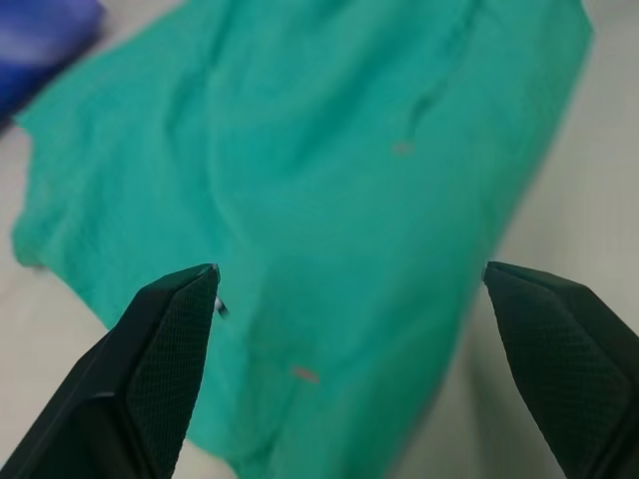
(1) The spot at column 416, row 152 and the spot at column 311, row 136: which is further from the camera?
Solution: The spot at column 311, row 136.
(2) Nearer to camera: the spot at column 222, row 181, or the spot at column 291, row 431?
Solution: The spot at column 291, row 431.
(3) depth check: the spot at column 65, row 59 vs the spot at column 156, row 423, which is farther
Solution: The spot at column 65, row 59.
